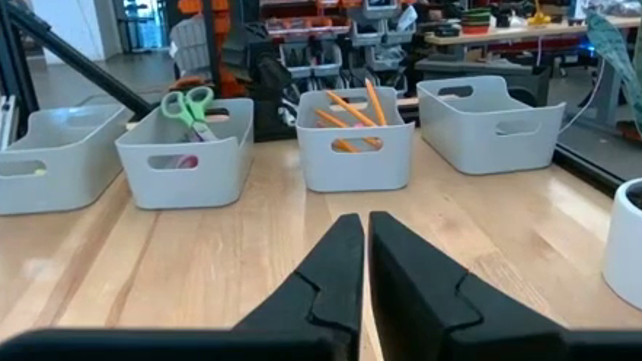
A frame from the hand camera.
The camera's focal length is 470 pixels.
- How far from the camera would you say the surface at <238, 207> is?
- 53.8 cm
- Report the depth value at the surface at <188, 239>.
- 47.8 cm
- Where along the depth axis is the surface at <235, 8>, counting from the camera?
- 68.0 cm
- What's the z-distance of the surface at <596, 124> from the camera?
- 307.6 cm
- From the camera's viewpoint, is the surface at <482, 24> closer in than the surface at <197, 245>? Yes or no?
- no
